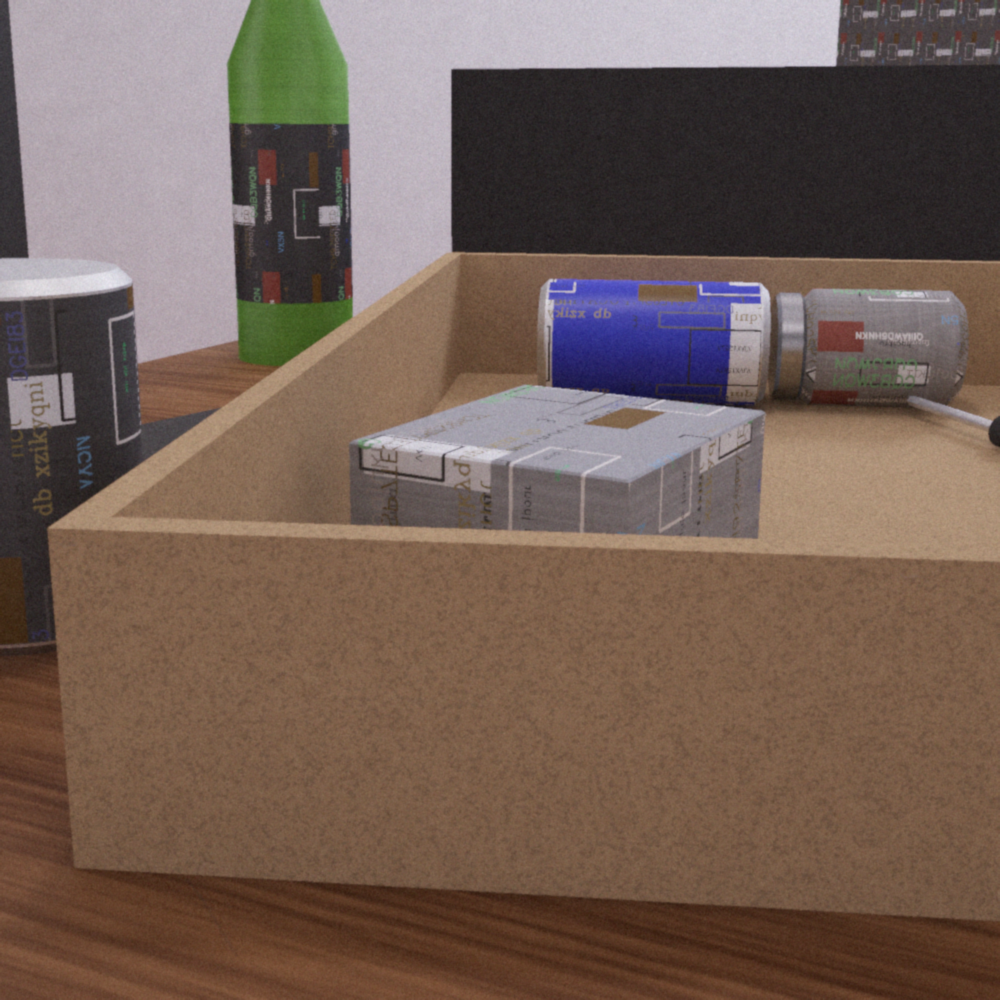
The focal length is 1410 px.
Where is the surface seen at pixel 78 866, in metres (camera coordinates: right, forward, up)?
(-0.089, 0.299, -0.078)

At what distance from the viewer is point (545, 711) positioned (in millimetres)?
280

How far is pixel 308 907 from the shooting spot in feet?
0.938

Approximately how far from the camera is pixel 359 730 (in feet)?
0.934

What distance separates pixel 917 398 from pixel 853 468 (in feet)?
0.412

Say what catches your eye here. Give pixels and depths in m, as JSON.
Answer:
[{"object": "can", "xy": [655, 339], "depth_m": 0.740}]

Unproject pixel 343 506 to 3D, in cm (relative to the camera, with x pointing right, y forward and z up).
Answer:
(-5.8, 52.2, -0.2)

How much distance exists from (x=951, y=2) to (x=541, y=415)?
1.796m

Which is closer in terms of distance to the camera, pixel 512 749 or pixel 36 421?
pixel 512 749

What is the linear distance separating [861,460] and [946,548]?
38.9cm

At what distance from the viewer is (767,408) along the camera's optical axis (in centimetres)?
76.6

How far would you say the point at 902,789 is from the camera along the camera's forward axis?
277mm

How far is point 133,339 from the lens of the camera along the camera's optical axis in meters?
0.427

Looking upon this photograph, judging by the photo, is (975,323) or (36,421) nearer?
(36,421)

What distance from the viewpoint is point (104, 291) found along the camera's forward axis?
1.335ft

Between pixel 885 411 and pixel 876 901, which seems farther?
pixel 885 411

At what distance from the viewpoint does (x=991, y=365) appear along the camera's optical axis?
0.833 m

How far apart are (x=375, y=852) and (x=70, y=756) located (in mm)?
66
